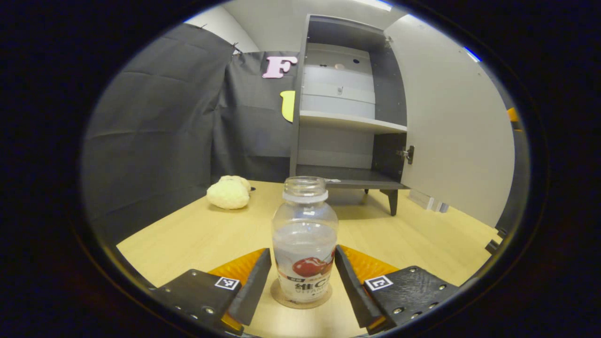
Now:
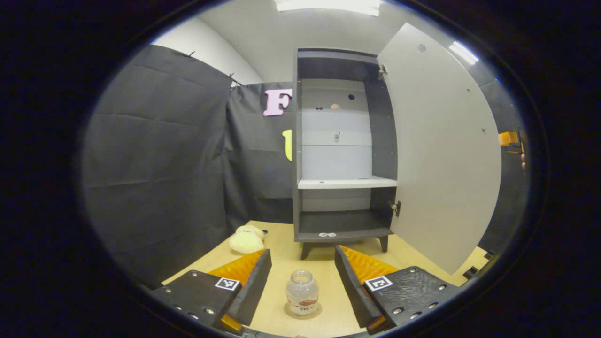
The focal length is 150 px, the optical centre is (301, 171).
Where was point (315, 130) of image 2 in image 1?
[318, 82]
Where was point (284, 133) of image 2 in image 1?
[283, 94]
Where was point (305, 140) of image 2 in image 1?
[306, 90]
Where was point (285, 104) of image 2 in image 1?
[286, 69]
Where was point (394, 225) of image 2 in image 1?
[406, 175]
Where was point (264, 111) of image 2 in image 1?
[264, 74]
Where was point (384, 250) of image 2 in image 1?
[392, 214]
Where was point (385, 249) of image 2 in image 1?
[393, 212]
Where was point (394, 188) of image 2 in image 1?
[404, 135]
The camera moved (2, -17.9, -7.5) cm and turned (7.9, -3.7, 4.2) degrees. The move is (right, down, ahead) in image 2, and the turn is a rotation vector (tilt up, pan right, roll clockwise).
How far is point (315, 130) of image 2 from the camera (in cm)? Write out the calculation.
In image 1: (318, 82)
Lens distortion: too large to triangulate
Depth by eye: about 74.2 cm
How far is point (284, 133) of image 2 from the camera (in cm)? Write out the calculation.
In image 1: (283, 94)
Lens distortion: too large to triangulate
Depth by eye: about 121.4 cm
